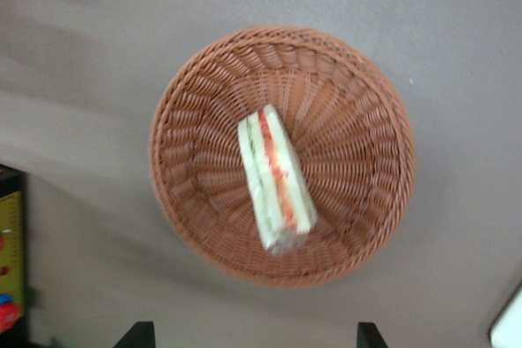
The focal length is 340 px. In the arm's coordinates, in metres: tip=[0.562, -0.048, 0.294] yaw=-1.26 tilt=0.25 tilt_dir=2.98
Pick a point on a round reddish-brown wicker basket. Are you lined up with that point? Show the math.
Round reddish-brown wicker basket: at (340, 108)
Spot straight below the gripper: (292, 199)
Offset right in the image ≈ 0.046 m
Offset up in the image ≈ 0.077 m
Image right, in the arm's axes = (cos(yaw), sin(yaw)) = (cos(-1.26), sin(-1.26)) = (0.306, -0.952)
Image up, in the arm's axes = (-sin(yaw), cos(yaw)) = (0.952, 0.306)
Move = offset right · image right + offset up · image up = 0.046 · (0.306, -0.952) + 0.077 · (0.952, 0.306) = (0.087, -0.020) m
Target = tip + move = (0.562, -0.048) + (0.087, -0.020) = (0.649, -0.068) m
Distance to move = √(0.087² + (-0.020)²) = 0.089 m
Lined up (within 0.02 m)? 0.089 ≥ 0.02, so no
